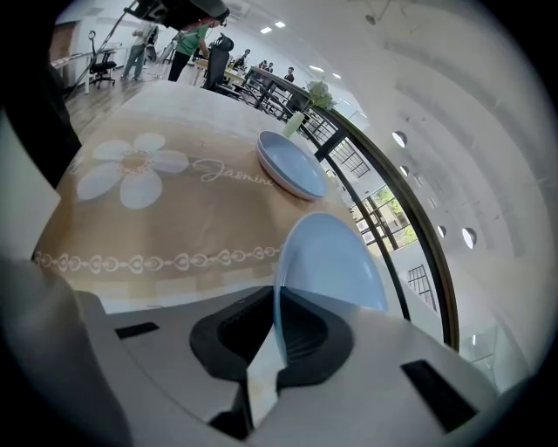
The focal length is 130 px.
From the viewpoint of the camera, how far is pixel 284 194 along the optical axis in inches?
11.89

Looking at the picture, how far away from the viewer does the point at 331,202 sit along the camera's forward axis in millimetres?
453

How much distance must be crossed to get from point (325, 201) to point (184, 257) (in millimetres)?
415

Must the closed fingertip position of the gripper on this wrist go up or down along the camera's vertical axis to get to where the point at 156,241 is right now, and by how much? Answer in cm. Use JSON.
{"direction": "up", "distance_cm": 3.1}

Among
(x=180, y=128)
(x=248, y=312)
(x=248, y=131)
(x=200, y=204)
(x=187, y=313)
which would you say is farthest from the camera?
(x=248, y=131)

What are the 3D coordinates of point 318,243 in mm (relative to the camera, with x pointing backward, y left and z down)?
(-182, -58, 31)

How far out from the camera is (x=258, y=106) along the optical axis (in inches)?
55.26

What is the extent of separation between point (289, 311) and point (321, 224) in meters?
0.130

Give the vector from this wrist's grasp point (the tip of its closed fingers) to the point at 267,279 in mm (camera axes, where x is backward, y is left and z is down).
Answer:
(-71, 8, 29)

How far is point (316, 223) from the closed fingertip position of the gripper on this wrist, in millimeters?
109

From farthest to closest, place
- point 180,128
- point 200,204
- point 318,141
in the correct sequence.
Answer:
point 318,141, point 180,128, point 200,204

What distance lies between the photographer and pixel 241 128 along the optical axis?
0.359 m

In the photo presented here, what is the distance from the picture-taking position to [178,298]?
4.17 inches

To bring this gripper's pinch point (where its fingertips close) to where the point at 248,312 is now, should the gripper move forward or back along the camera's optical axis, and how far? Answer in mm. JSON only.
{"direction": "back", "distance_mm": 35}

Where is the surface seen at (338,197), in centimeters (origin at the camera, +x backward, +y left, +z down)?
(-53.4, -26.1, -10.4)

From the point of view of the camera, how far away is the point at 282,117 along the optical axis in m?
3.171

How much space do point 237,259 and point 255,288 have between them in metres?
0.045

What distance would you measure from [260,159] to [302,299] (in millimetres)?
288

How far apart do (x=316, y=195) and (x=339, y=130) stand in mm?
620

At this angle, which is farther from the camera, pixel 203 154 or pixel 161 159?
pixel 203 154

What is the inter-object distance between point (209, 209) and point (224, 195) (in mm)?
40

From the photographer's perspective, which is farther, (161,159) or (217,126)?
(217,126)

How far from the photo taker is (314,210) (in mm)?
348

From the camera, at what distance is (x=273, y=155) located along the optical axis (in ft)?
1.172

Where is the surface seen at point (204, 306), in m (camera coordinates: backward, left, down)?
(-0.117, 0.080, 0.092)

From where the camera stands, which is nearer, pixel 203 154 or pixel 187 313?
pixel 187 313

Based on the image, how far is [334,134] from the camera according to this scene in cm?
67.0
